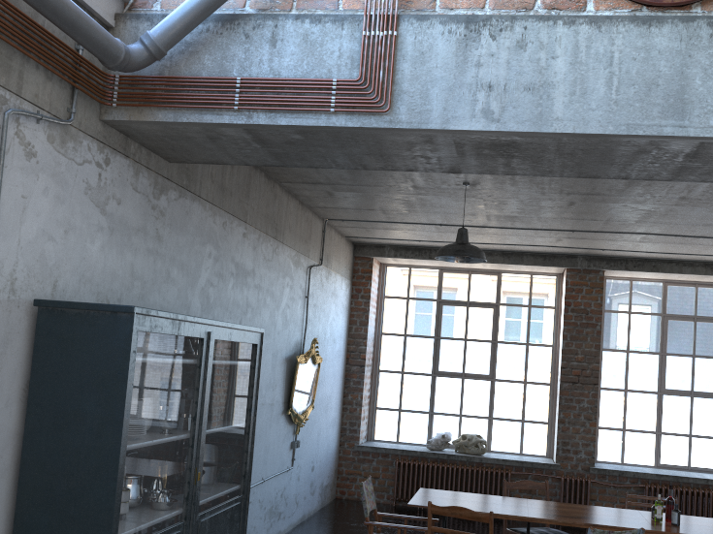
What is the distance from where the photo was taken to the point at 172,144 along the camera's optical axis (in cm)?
570

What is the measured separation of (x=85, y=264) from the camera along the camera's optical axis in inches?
202

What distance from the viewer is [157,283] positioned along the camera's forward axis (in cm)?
616

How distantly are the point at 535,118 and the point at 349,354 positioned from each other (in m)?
8.82

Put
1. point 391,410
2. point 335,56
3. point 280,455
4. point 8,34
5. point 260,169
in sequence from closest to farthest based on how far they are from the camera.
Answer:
point 8,34, point 335,56, point 260,169, point 280,455, point 391,410

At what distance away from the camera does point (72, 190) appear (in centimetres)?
494

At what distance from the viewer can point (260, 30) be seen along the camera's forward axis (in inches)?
200

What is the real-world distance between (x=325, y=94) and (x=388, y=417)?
9.47 metres

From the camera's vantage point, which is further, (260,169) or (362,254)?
(362,254)

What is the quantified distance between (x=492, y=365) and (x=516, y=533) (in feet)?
16.9

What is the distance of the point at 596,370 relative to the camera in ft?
41.1

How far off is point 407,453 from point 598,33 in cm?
904

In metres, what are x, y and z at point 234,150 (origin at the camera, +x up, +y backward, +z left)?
(0.77, -5.73, 0.81)

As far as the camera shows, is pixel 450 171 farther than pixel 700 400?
No

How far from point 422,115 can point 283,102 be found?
2.67ft

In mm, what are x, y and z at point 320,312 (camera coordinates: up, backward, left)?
(-600, -11310, 472)

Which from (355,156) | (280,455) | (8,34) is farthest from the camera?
(280,455)

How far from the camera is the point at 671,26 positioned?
465cm

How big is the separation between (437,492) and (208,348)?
3.61m

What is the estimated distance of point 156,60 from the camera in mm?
5015

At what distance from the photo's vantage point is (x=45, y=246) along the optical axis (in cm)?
469

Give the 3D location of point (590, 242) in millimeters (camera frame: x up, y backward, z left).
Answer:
(322, -11432, -3111)

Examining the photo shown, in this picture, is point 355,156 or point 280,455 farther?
point 280,455
